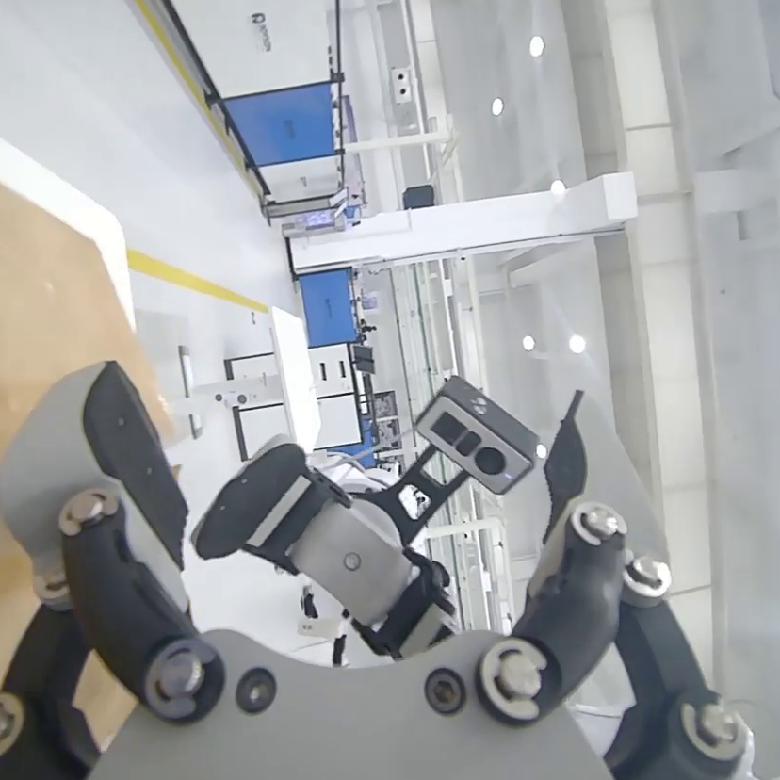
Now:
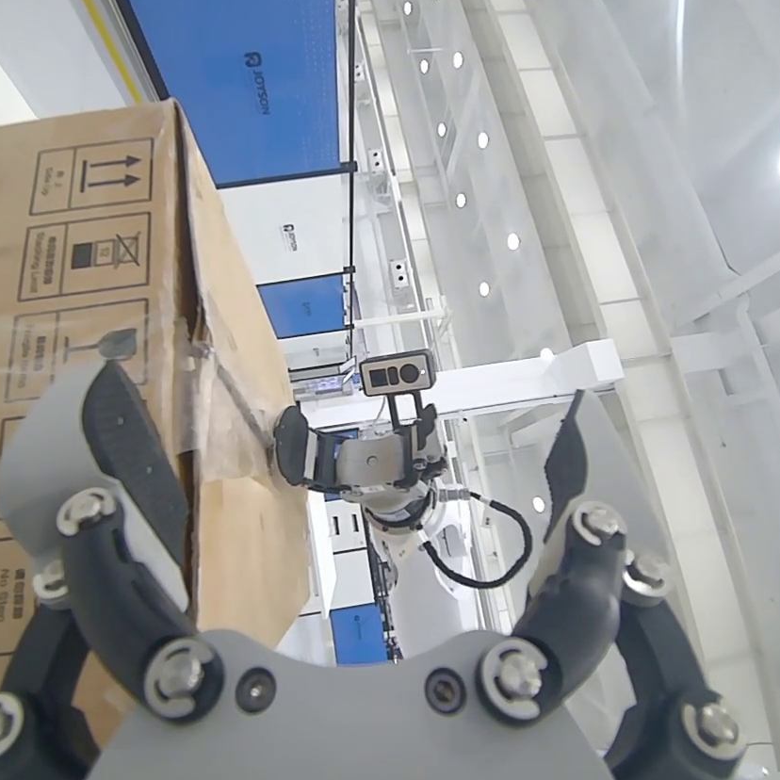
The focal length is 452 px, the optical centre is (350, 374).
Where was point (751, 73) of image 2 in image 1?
out of view
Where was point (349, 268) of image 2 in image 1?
[338, 76]
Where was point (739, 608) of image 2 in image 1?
[705, 449]
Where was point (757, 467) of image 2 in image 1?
[755, 320]
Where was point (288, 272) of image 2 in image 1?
[264, 81]
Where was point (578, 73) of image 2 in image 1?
out of view
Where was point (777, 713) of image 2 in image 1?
[722, 542]
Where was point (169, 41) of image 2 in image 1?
out of view
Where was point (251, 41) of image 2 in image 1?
out of view
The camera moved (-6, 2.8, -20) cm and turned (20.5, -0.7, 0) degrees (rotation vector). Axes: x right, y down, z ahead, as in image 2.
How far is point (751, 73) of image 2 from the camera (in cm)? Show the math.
Match in image 1: out of view, so can't triangulate
Depth by eye ≈ 342.5 cm
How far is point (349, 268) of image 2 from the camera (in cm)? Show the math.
Match in image 1: (338, 76)
Lens distortion: small
Corrected for the turn = (338, 76) rotated by (-20.5, 0.7, 0) degrees = (345, 271)
Disparity in x = 345 - 349 = -4 px, too small to triangulate
Depth by eye ≈ 391.5 cm
